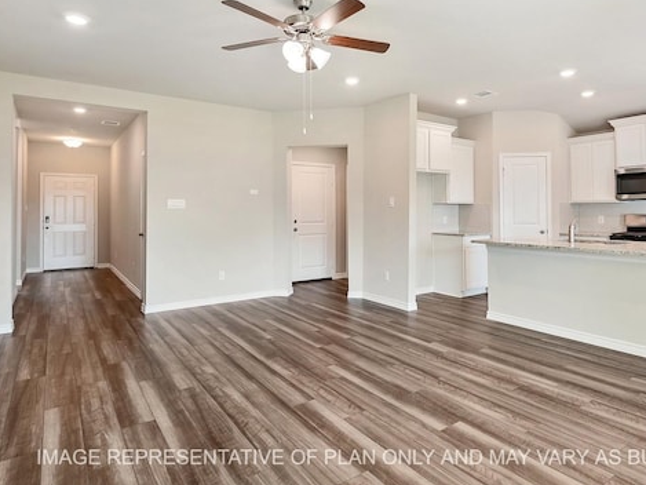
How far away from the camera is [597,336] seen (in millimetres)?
3611

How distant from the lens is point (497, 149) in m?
5.93

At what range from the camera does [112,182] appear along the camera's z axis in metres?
9.22

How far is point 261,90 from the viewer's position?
5047 mm

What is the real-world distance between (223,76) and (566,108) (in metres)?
4.58

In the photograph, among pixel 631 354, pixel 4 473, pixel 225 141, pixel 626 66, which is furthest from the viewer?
pixel 225 141

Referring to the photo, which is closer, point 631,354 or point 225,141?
point 631,354

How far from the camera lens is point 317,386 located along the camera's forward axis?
299 cm

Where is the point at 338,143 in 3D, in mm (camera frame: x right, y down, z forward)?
(236, -1427, 5952)

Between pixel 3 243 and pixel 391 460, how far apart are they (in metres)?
4.73

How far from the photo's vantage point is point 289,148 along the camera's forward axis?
20.2 ft

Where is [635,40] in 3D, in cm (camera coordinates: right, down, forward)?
(274, -177, 336)

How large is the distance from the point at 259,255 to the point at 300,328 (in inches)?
77.7

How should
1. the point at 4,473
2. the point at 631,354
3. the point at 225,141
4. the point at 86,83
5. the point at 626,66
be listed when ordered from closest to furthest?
the point at 4,473, the point at 631,354, the point at 626,66, the point at 86,83, the point at 225,141

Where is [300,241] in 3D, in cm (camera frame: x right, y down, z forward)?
(-38, -1, 756)

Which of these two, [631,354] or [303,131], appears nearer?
[631,354]

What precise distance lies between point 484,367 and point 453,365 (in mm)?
239

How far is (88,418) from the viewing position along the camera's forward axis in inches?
105

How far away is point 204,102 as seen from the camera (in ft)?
18.6

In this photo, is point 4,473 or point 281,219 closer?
point 4,473

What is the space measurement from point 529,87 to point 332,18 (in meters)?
3.23

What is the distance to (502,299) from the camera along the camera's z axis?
4.48 metres

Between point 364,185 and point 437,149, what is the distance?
115 cm
